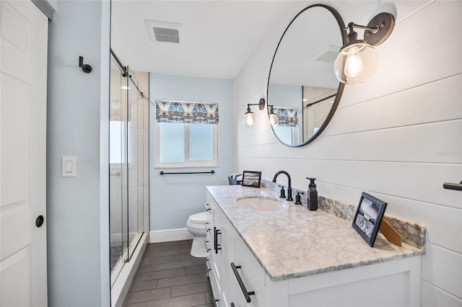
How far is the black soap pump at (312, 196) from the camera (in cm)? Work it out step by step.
Edges: (312, 177), (312, 210)
Physical size ≈ 19.0 cm
Apparent size = 210 − 177 = 33 px
Focal length ≈ 200 px
Distance from the camera = focal length × physical size ÷ apparent size = 200 × 19.0 ÷ 33 = 115.2 cm
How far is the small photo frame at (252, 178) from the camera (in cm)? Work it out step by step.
Edges: (242, 179), (260, 179)
Physical size ≈ 17.8 cm
Apparent size = 260 − 242 = 18 px
Distance from the camera = focal length × physical size ÷ apparent size = 200 × 17.8 ÷ 18 = 197.8 cm
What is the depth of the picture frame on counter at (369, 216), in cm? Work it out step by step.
Edges: (380, 199), (366, 243)
Physical size ≈ 17.5 cm
Apparent size = √((380 − 366)² + (243 − 199)²) = 46 px
Distance from the camera = focal length × physical size ÷ apparent size = 200 × 17.5 ÷ 46 = 76.1 cm
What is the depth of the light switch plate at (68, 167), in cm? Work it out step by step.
Edges: (69, 156), (69, 177)
Physical size ≈ 11.3 cm
Apparent size = 177 − 156 = 21 px
Distance from the camera = focal length × physical size ÷ apparent size = 200 × 11.3 ÷ 21 = 107.6 cm
